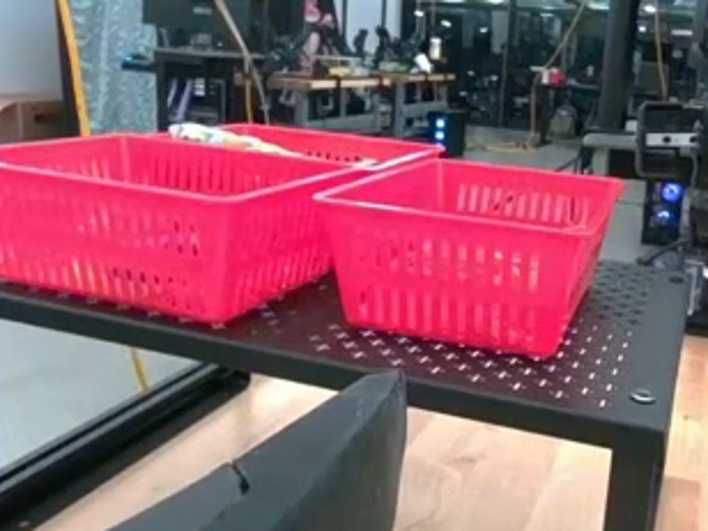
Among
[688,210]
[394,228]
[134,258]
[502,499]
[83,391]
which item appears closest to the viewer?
[394,228]

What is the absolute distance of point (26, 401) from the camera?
7.878 feet

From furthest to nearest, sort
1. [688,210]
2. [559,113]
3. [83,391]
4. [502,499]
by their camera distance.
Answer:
[559,113], [83,391], [688,210], [502,499]

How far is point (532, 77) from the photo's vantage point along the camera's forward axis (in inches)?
186.07

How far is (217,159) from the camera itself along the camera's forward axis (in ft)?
1.361

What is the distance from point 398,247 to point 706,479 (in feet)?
0.976

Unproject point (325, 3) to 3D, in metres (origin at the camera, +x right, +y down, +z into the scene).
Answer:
(-0.161, -1.663, 4.850)

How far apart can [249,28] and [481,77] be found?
4.792 feet

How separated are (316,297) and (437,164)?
0.390 ft

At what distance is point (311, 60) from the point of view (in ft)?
16.019

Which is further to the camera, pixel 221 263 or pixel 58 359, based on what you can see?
pixel 58 359

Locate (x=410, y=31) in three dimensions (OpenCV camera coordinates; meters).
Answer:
(0.380, -1.531, 4.883)

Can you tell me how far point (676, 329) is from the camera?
324 mm

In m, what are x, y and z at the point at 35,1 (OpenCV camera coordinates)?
(-2.233, -1.906, 5.908)

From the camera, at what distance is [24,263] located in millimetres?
354

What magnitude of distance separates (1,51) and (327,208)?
6.180 metres

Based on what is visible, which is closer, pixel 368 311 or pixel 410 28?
pixel 368 311

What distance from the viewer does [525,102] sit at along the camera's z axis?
4.789 m

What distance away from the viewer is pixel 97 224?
1.056 feet

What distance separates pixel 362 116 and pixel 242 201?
4.982 metres

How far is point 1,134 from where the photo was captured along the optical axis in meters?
5.963

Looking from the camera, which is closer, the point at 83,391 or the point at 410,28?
the point at 83,391

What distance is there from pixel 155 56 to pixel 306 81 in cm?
87.2
